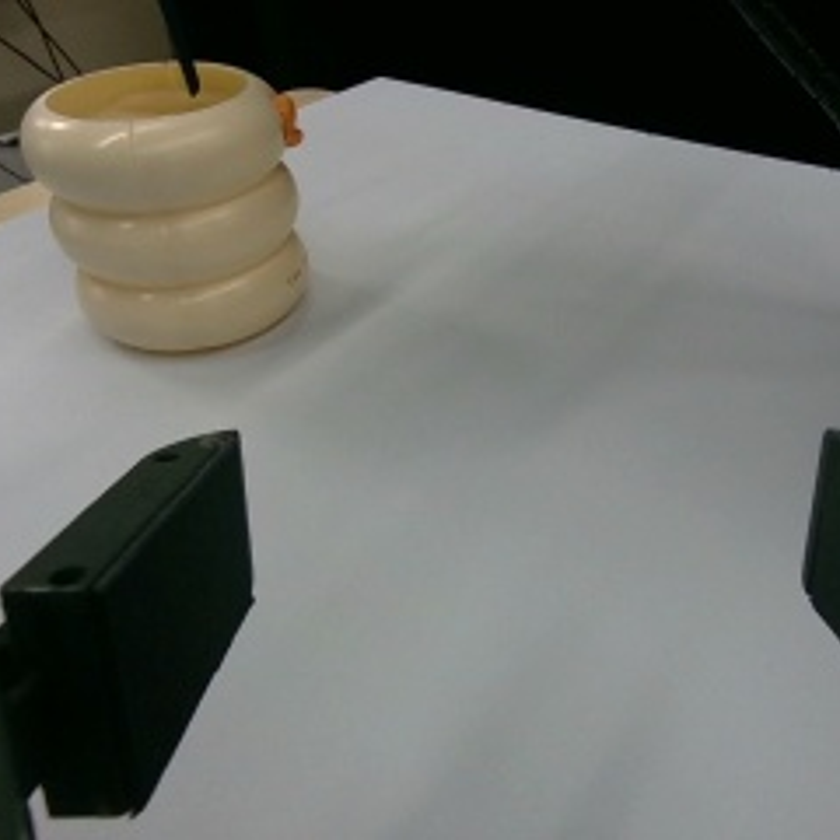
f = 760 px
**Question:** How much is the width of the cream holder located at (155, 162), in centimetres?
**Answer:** 10 centimetres

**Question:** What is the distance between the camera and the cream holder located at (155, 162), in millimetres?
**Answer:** 276 millimetres

